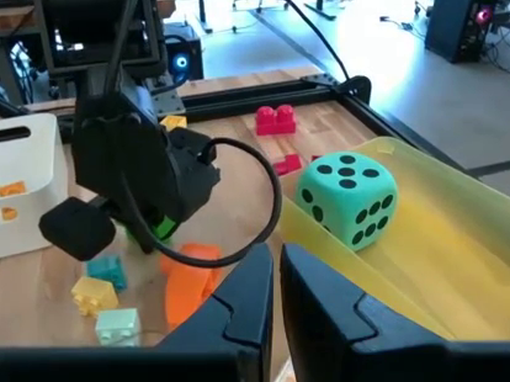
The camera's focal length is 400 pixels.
Should a planner that only sees the left half of the picture be able to grasp the teal die at (346, 191)?
1) yes 2) no
-> 2
From the camera's view, which way should the gripper move to reach the teal die at (346, 191): left or right?
1) left 2) right
-> 2
